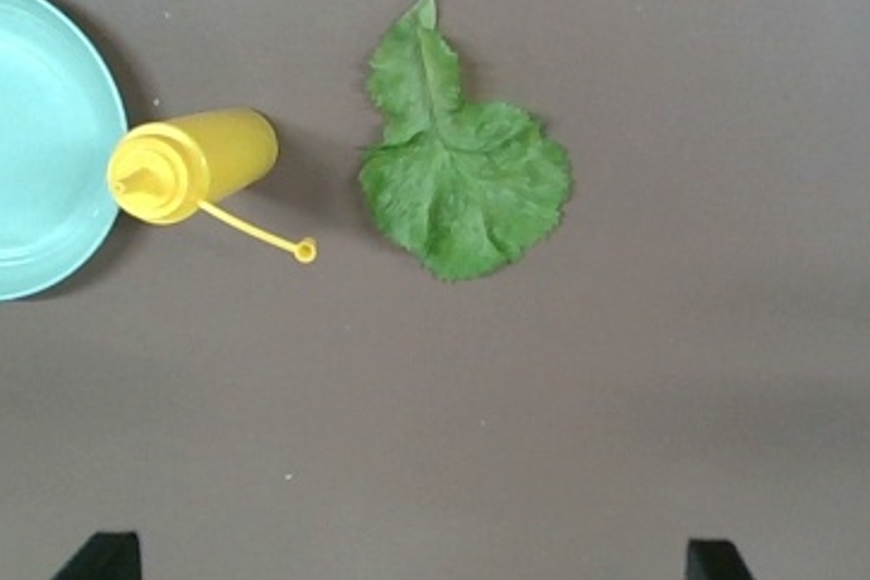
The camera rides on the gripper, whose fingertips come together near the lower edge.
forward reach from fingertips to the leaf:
0.406 meters
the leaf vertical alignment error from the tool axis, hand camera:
Up by 0.037 meters
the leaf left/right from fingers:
Right by 0.006 meters
